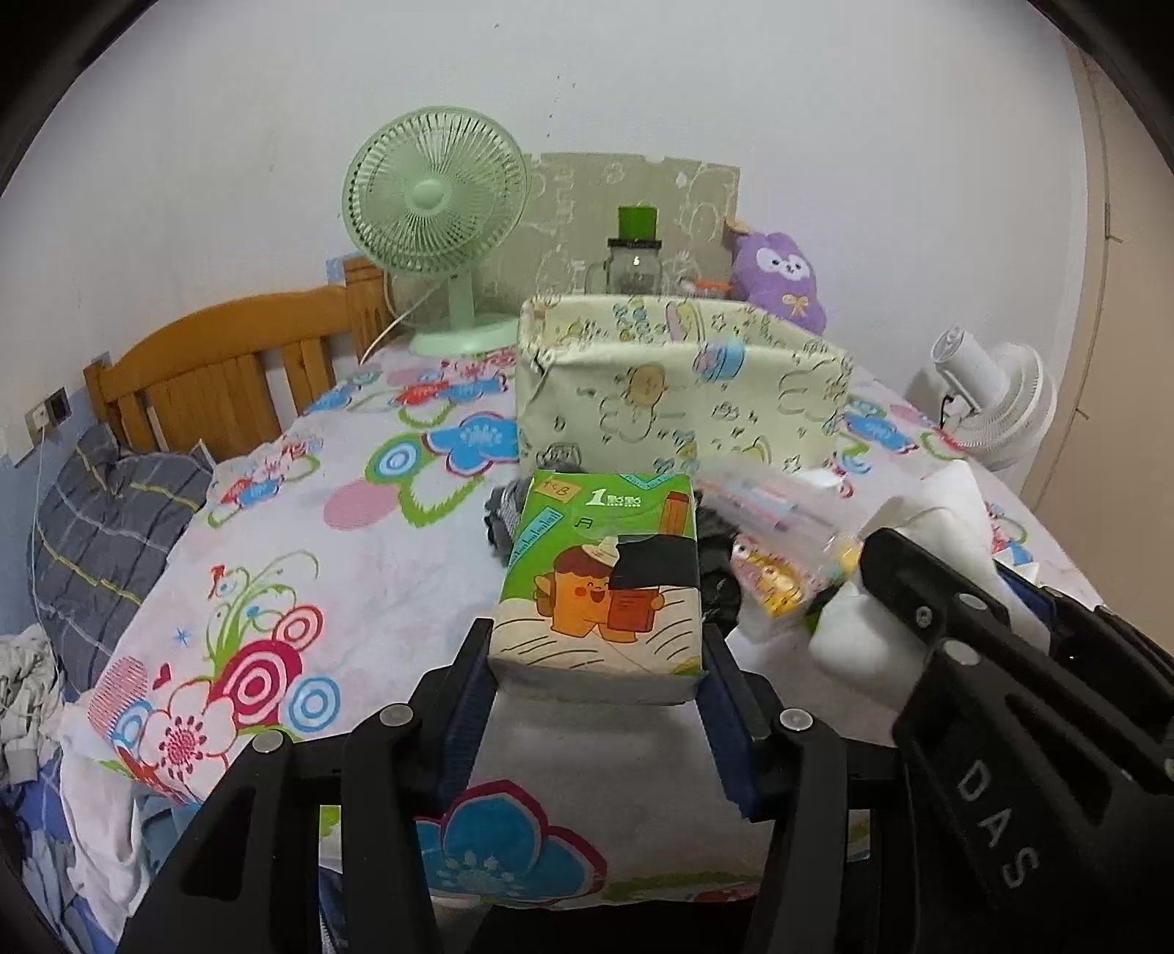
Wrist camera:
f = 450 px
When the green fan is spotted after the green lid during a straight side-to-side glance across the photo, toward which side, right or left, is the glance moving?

left

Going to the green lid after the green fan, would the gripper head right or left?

right

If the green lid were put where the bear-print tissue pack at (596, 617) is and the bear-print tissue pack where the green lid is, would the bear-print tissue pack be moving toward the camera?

no

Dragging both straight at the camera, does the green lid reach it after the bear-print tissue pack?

yes

